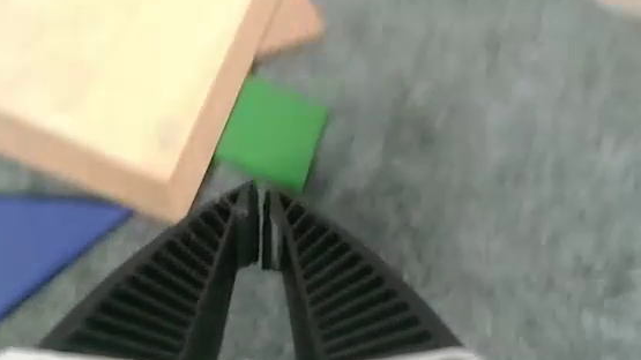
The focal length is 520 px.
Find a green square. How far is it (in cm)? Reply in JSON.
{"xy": [273, 133], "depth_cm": 19.6}
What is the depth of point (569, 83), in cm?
25.8
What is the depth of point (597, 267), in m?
0.230
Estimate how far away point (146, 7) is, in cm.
20.2
